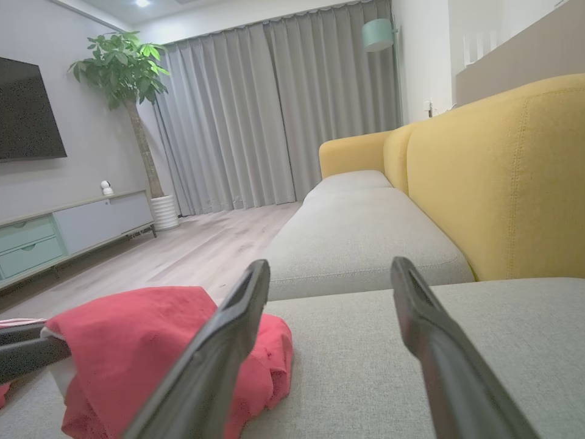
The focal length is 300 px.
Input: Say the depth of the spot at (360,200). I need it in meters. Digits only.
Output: 1.33
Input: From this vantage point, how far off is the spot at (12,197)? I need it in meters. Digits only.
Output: 2.38
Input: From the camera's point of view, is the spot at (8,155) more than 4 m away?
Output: no
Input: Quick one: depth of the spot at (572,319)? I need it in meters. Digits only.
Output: 0.31
